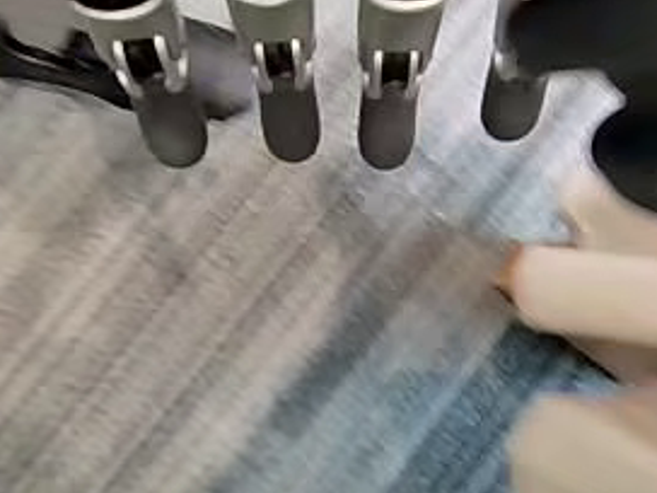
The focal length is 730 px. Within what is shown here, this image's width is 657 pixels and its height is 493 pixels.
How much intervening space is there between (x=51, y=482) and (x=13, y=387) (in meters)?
0.077

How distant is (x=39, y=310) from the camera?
560mm

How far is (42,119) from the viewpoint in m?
0.566

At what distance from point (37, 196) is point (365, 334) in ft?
0.905

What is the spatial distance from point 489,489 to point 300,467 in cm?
14.6

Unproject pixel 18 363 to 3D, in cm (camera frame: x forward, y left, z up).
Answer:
(55.9, 23.6, -8.8)

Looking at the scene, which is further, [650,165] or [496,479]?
[496,479]

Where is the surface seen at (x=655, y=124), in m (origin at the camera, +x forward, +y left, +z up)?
(0.067, -0.030, 0.011)

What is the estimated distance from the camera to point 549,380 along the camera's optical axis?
0.579m

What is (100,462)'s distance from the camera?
560mm

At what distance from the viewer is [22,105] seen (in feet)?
1.855

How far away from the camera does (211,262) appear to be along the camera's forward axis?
1.865 feet

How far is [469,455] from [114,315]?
0.966ft

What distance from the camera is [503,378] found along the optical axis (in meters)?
0.578

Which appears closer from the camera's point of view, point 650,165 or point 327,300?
point 650,165

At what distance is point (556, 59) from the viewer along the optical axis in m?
0.067

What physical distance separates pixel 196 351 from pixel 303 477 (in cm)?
12.6

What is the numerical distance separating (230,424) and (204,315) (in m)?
0.085

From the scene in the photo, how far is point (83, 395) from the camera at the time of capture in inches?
22.06

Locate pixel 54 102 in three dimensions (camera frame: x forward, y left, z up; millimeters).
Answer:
(569, 215, 113)
